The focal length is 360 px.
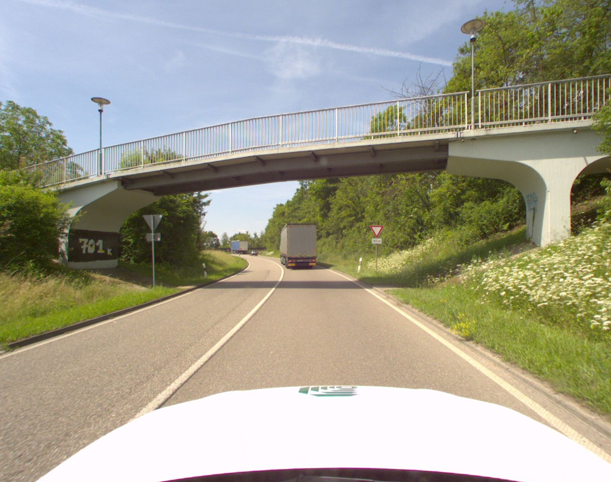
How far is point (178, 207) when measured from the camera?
81.6ft

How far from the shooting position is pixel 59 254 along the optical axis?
18.0 meters

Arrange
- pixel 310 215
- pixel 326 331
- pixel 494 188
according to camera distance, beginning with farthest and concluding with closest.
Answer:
pixel 310 215 > pixel 494 188 > pixel 326 331

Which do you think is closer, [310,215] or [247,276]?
[247,276]

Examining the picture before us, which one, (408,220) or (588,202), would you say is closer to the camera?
(588,202)

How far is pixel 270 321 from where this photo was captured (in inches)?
318

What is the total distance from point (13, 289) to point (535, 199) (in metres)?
16.8

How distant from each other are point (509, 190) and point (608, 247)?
10.4m

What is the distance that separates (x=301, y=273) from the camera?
2560 cm

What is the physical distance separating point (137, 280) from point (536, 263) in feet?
58.6

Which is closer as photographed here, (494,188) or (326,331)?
(326,331)

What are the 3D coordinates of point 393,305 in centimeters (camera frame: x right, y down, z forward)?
(243, 176, 968)

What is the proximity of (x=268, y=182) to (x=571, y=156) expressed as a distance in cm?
1163

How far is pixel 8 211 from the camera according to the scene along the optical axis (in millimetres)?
12602

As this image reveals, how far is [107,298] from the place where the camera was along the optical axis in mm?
12861

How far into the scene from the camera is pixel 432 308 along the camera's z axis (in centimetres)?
815

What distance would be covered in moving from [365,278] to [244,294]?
253 inches

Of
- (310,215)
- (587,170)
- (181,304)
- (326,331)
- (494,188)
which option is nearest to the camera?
(326,331)

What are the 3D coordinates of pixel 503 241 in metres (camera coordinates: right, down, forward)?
(7.42, 0.03, 13.09)

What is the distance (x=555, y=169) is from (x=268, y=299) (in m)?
9.97

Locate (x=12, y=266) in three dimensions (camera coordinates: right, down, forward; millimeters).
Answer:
(-9134, 811, 11694)

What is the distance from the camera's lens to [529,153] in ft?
36.8

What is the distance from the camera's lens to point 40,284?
11354mm
